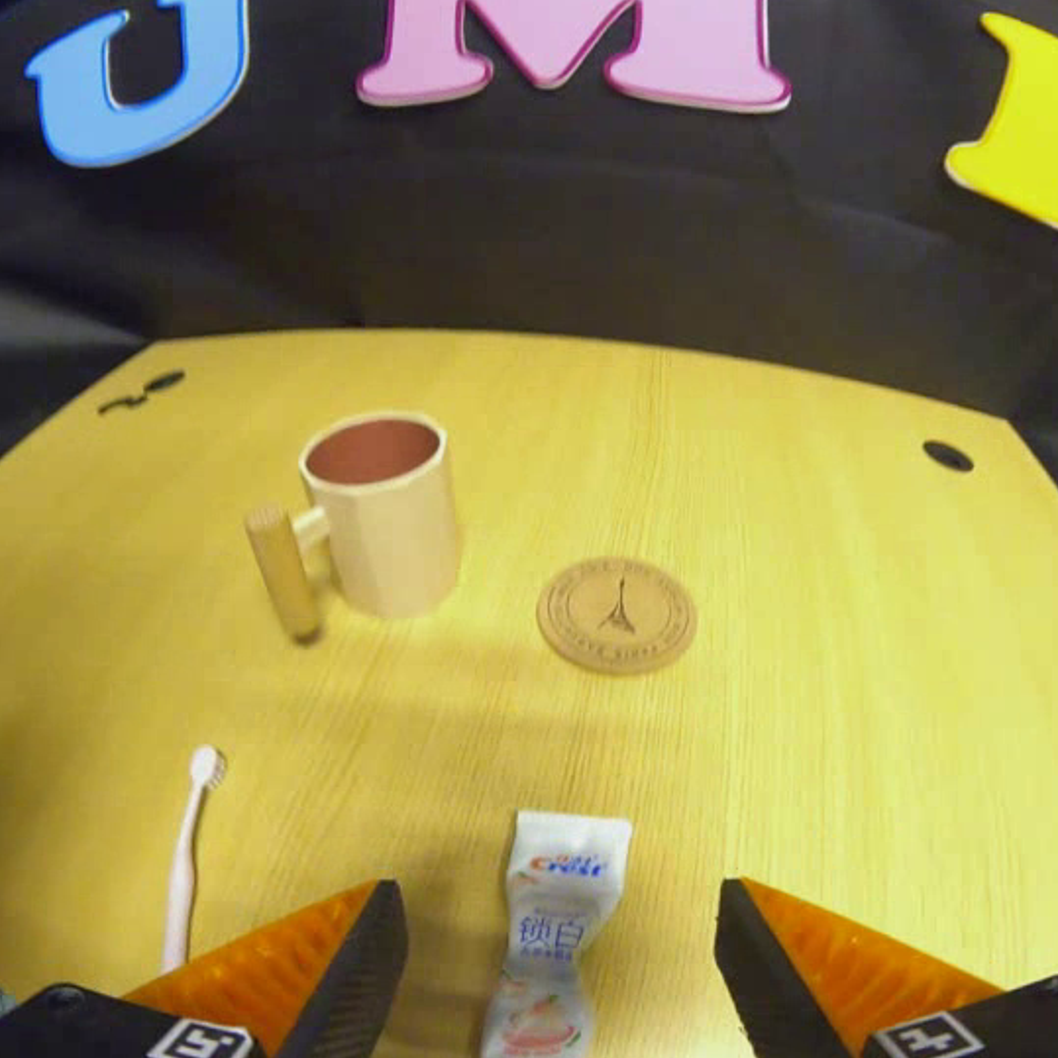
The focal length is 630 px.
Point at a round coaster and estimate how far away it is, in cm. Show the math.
Position in the image: (615, 605)
Opposite edges: (538, 615), (695, 615)
Apparent size = 695 − 538 = 157 px
Physical size ≈ 8.7 cm
Depth = focal length × physical size / apparent size = 630 × 8.7 / 157 = 34.9 cm
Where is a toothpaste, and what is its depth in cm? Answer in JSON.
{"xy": [572, 850], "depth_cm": 24.0}
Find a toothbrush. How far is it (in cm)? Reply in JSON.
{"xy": [205, 756], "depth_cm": 26.8}
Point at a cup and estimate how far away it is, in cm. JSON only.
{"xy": [405, 560], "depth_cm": 32.0}
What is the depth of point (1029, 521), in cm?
40.8
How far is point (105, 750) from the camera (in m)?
0.279
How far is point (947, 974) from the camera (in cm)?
8.1
